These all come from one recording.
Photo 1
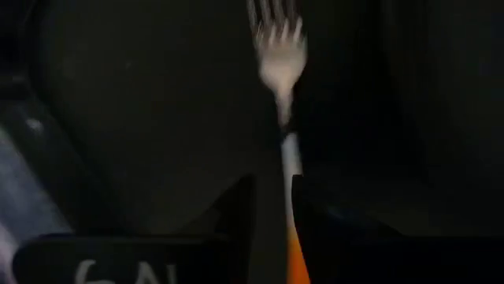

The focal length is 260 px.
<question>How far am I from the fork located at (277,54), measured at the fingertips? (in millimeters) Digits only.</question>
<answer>61</answer>
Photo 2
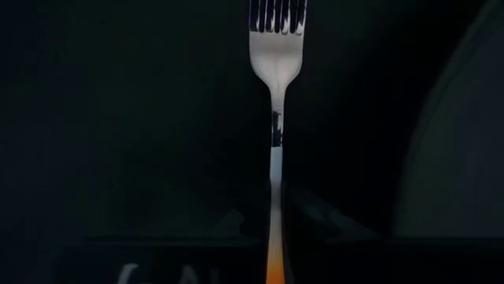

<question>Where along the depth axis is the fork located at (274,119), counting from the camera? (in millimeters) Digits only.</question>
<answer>100</answer>
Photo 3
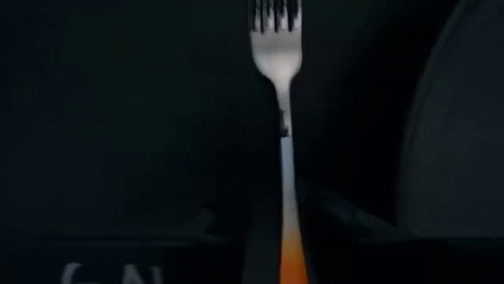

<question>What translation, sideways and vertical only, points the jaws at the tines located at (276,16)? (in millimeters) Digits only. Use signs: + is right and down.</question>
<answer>[-1, -69]</answer>
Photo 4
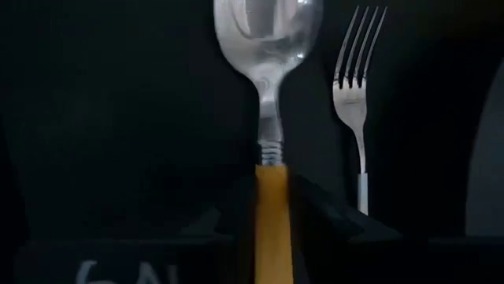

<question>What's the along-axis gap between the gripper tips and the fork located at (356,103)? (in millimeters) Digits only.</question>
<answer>33</answer>
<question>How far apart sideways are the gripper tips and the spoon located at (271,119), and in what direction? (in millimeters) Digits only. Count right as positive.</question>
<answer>-3</answer>
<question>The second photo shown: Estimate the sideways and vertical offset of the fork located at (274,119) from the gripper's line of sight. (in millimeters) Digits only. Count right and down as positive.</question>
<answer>[-2, -31]</answer>
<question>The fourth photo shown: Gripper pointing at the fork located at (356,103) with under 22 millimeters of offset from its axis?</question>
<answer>No.</answer>
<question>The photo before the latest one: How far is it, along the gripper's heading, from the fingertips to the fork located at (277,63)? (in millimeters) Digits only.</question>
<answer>14</answer>
